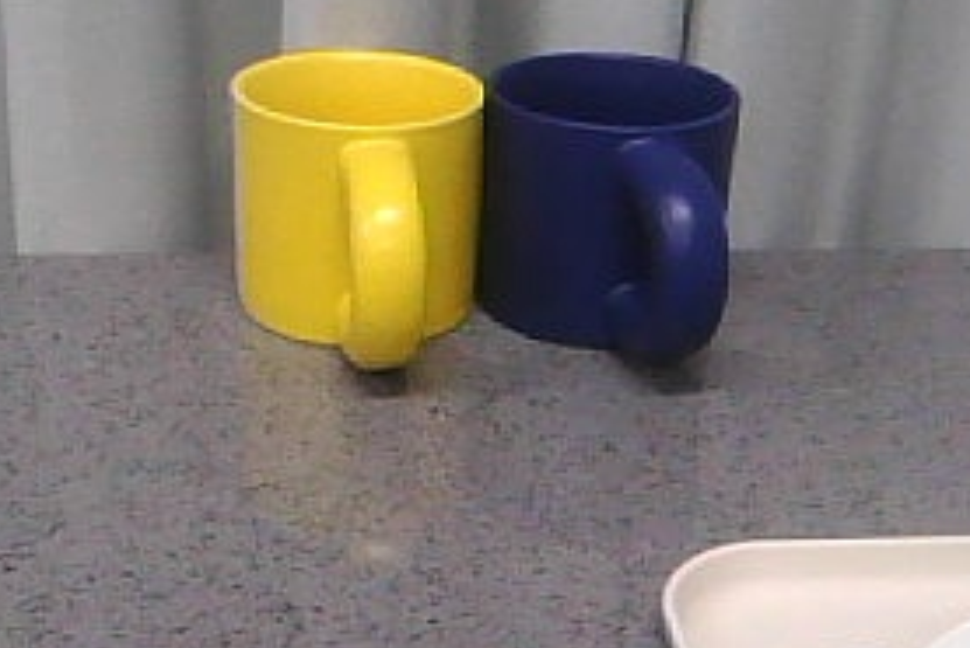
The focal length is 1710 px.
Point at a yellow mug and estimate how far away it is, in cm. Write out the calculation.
Position in the image: (351, 138)
Edge pixels: (236, 210), (477, 210)
Size in pixels = 477 − 236 = 241 px
Real size ≈ 8.4 cm
Depth = focal length × real size / size in pixels = 1710 × 8.4 / 241 = 59.6 cm
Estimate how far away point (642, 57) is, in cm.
63.3
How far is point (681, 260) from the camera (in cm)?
54.2
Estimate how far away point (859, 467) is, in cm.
53.6
